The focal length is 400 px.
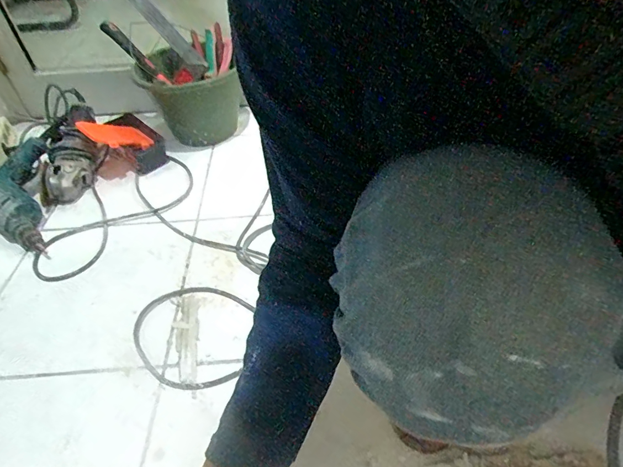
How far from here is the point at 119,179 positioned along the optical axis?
2.791 ft

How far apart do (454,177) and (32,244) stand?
733mm

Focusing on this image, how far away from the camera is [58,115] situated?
85.0 centimetres

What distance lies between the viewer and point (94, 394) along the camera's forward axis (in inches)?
20.48

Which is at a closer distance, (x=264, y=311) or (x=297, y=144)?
(x=297, y=144)

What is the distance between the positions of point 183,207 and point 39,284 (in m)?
0.271

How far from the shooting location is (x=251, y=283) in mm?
642

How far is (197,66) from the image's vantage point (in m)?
0.874

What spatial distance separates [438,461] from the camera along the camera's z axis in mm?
436

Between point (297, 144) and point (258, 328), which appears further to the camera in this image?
point (258, 328)

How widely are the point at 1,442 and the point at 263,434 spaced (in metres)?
0.370

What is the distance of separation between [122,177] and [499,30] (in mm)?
787

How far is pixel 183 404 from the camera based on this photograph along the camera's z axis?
0.507 m

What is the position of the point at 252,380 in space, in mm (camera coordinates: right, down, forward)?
(-51, 127, 342)

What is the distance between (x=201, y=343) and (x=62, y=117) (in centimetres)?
61.9

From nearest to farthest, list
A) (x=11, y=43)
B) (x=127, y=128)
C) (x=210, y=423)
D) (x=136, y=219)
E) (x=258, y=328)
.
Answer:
(x=258, y=328)
(x=210, y=423)
(x=136, y=219)
(x=127, y=128)
(x=11, y=43)

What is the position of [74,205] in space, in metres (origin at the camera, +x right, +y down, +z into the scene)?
(-0.497, -0.058, 0.831)

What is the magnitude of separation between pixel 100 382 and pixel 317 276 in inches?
15.18

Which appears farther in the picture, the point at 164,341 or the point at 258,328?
the point at 164,341

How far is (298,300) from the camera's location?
1.155 feet

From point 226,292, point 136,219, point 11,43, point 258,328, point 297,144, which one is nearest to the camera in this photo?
point 297,144

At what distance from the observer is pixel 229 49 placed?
92.1 cm

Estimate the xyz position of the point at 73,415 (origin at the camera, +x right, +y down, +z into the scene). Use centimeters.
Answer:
(-30.1, 23.0, 50.2)
